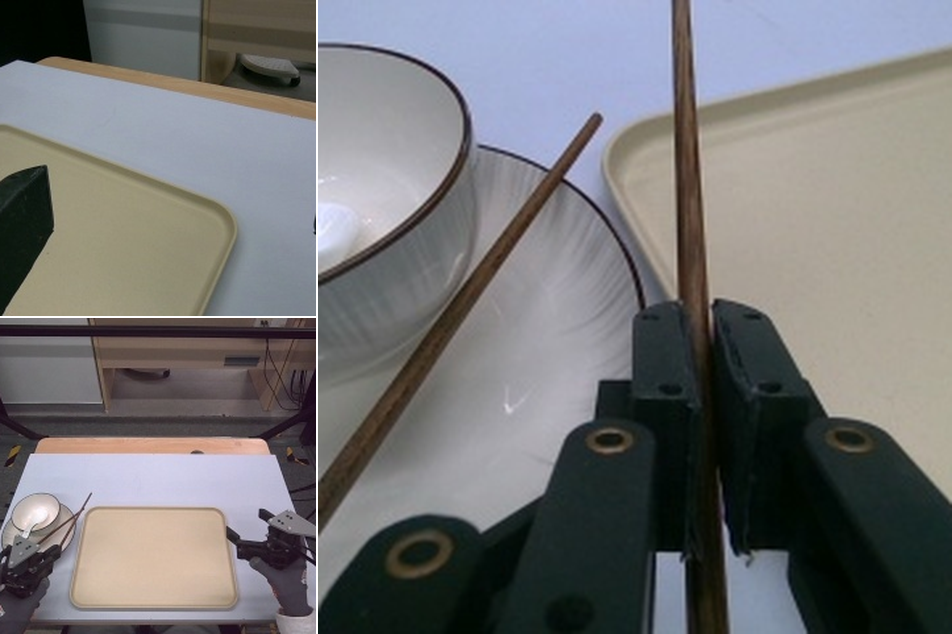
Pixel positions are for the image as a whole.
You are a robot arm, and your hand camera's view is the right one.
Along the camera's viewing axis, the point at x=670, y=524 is 0.08 m out.
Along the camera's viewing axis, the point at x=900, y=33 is 0.33 m out.
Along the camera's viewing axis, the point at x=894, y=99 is 0.28 m out.
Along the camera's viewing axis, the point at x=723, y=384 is 0.09 m out.
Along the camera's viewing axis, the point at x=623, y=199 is 0.23 m out.
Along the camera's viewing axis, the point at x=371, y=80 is 0.18 m out.
